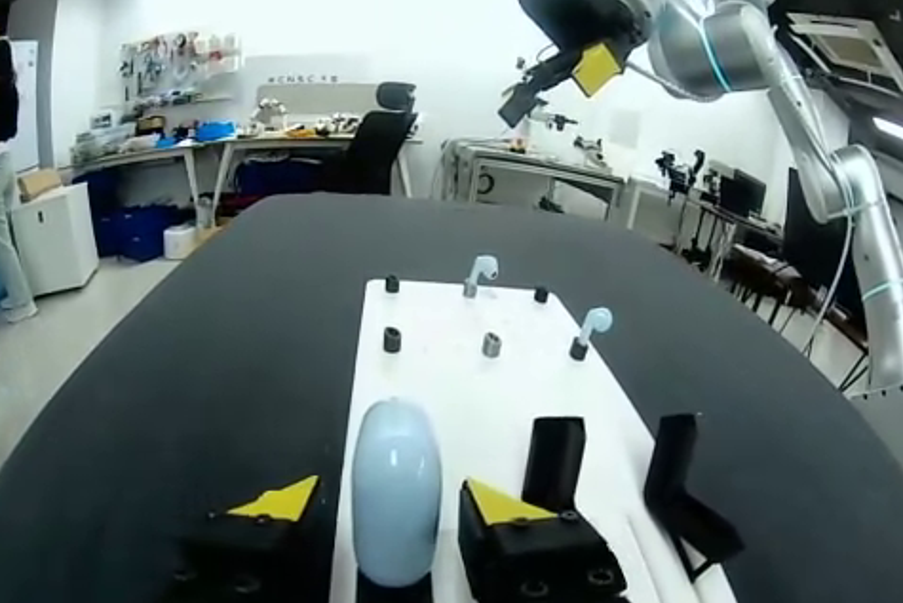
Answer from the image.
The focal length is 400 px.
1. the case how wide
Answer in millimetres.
It's about 22 mm across.
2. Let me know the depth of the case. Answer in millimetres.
Around 91 mm.
